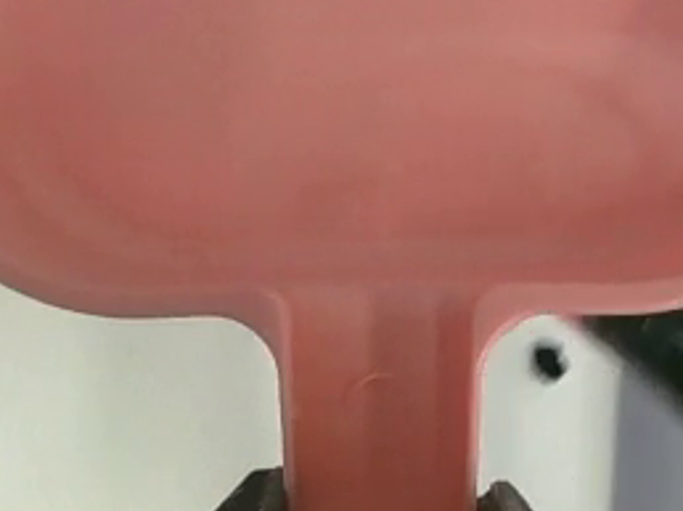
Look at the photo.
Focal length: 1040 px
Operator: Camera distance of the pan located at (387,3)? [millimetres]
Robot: 161 millimetres.
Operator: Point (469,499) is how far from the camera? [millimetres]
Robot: 129 millimetres.
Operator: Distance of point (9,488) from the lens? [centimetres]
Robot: 49.4 centimetres.
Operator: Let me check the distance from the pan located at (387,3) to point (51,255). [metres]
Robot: 0.062 metres.
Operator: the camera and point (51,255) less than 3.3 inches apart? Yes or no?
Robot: No.
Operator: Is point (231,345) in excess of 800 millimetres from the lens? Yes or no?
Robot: No.
